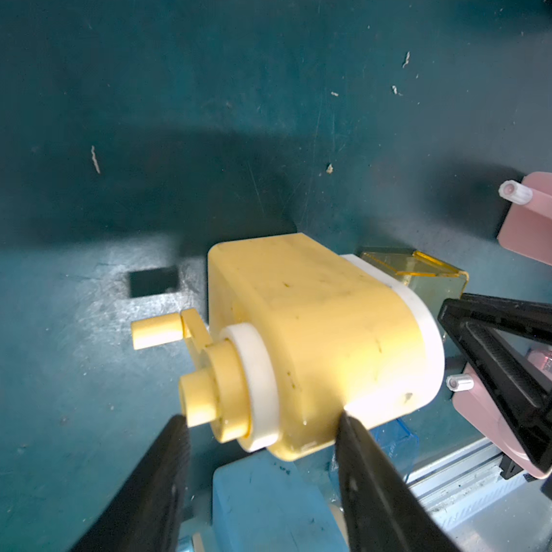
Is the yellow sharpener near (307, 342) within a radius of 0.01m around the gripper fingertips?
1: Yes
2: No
2

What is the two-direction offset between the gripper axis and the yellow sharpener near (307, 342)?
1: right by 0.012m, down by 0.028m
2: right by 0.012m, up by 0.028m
2

